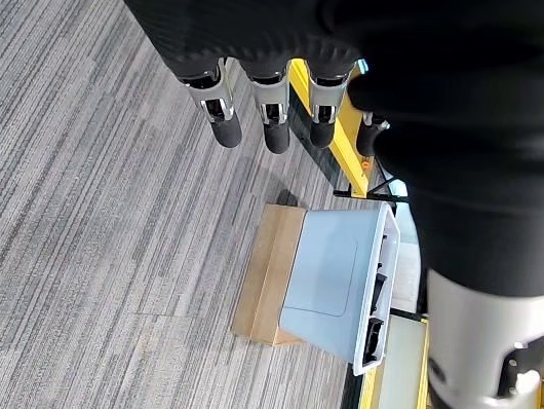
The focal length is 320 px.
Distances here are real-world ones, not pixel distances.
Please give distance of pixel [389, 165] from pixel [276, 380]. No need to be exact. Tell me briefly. Straight line: 135 centimeters.
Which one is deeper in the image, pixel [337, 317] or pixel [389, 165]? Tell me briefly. Pixel [337, 317], I'd say.
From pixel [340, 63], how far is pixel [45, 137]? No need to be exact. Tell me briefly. About 60 centimeters apart.
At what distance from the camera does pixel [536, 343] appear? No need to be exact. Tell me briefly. Estimated at 6 centimeters.
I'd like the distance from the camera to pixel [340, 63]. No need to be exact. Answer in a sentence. Pixel [340, 63] sits about 10 centimeters away.
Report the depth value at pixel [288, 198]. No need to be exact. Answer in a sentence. Its depth is about 119 centimeters.
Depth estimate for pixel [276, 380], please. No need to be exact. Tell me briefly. 123 centimeters, roughly.
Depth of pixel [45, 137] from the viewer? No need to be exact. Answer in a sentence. The depth is 56 centimeters.
